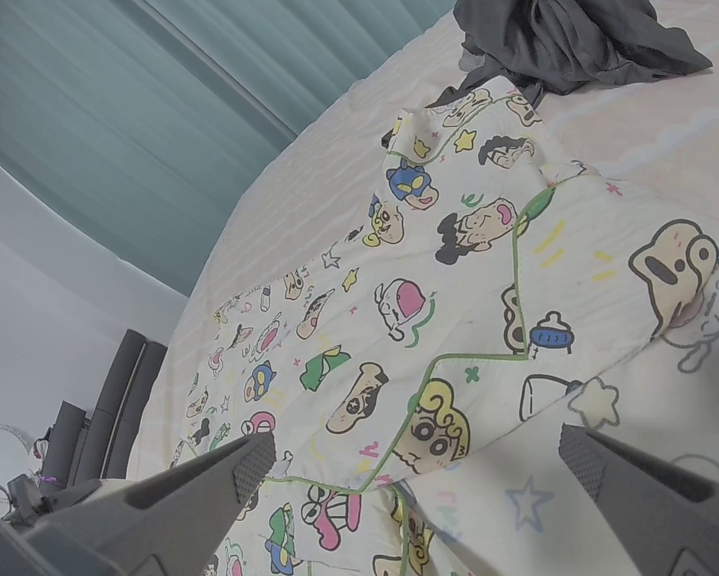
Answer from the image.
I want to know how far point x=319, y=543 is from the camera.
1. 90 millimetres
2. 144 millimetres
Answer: 2
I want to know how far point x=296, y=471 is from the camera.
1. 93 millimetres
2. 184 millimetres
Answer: 2
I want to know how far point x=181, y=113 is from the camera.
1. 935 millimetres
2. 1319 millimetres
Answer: 2
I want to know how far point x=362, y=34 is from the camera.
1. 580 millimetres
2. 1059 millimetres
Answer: 2
